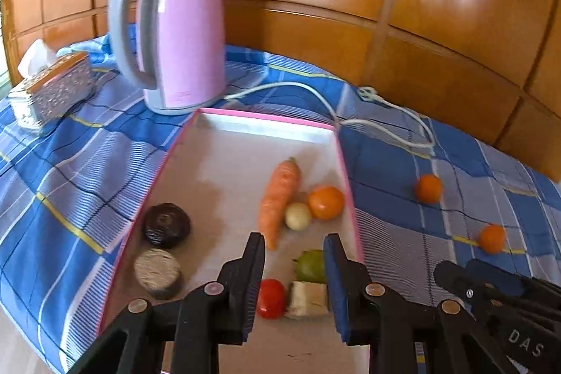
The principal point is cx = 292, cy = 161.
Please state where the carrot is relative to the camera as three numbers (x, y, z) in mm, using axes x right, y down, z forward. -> (-8, 9, 245)
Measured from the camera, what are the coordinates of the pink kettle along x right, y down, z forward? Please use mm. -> (-157, -144, 305)
